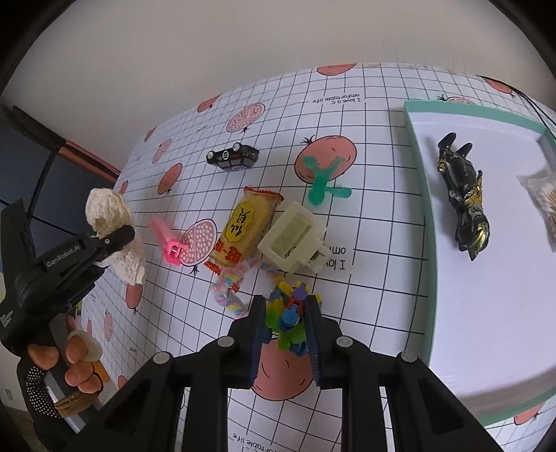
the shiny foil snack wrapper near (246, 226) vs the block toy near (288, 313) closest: The block toy.
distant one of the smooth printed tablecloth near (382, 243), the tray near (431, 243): The smooth printed tablecloth.
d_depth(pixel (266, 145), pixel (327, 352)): 18.3 centimetres.
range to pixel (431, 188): 15.2 centimetres.
